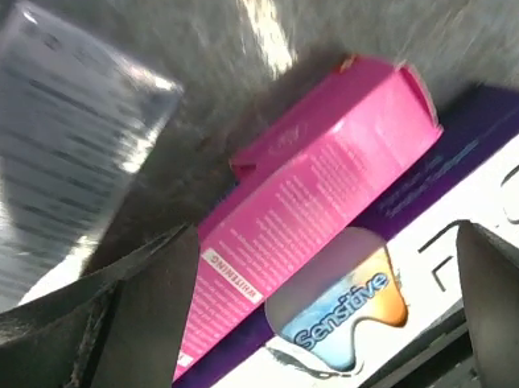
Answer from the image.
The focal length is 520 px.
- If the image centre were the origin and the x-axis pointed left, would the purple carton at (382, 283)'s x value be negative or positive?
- negative
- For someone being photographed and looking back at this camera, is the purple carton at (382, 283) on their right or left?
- left
